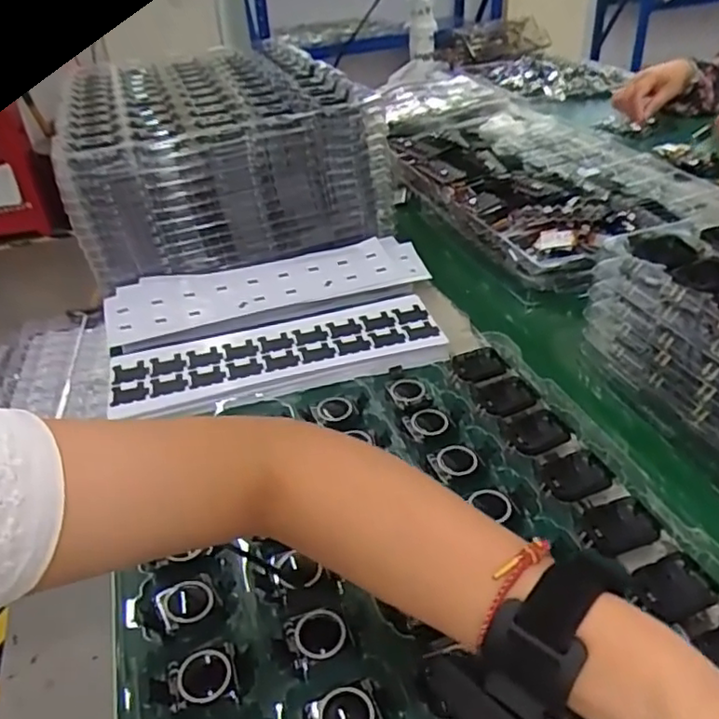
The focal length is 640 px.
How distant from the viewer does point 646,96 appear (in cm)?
103.9

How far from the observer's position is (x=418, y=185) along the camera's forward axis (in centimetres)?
88.9

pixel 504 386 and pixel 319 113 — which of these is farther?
pixel 319 113

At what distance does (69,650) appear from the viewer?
1.183 metres

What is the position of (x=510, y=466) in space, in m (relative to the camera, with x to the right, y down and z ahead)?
(0.105, 0.074, 0.444)

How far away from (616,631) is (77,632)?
1.214 metres

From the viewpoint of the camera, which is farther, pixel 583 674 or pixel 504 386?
pixel 504 386

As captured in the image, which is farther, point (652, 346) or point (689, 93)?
point (689, 93)

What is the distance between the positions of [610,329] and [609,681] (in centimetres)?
35.0

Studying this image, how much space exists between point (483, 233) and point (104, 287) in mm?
435

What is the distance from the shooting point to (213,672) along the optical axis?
1.139ft

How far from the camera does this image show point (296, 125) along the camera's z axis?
0.677m

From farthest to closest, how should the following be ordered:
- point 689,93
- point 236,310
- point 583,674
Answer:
point 689,93, point 236,310, point 583,674

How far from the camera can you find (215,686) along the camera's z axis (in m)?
0.338

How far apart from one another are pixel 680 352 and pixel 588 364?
0.110 m

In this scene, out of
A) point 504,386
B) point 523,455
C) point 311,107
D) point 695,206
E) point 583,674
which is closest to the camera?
point 583,674

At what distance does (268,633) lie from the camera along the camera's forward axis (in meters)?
0.361

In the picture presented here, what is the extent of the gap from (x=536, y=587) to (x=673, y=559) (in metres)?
0.172

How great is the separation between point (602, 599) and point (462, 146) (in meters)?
0.772

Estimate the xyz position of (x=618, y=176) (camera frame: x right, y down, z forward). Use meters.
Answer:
(0.348, -0.245, 0.862)

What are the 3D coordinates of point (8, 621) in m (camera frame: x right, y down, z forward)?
(-0.655, 0.490, 1.200)

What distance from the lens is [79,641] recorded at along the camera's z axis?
46.88 inches

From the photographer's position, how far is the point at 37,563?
24.2cm
